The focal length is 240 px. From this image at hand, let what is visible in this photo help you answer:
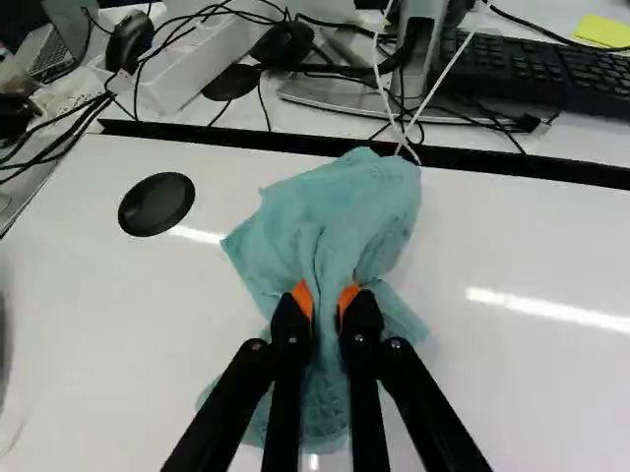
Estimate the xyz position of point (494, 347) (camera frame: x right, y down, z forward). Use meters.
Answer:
(0.131, 0.079, 0.178)

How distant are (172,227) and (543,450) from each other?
36.2 centimetres

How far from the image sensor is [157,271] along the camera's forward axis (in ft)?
0.759

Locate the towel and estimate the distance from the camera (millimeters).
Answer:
[340,217], 158 millimeters

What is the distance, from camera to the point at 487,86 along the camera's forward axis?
0.262 meters

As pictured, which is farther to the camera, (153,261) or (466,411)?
(153,261)

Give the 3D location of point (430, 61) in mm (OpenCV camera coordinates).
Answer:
(114, -196, 247)

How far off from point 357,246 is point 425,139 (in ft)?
0.643

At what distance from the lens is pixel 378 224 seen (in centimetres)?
16.1

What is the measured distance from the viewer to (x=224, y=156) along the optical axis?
29.1 centimetres

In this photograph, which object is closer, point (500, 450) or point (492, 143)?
point (500, 450)

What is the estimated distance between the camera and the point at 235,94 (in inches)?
13.07

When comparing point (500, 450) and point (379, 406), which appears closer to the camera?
point (379, 406)

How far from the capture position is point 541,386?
164 mm

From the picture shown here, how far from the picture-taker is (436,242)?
0.219 meters

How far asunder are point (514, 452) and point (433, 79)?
0.355m

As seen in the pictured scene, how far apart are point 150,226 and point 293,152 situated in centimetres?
18.6

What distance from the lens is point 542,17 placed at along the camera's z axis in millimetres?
362
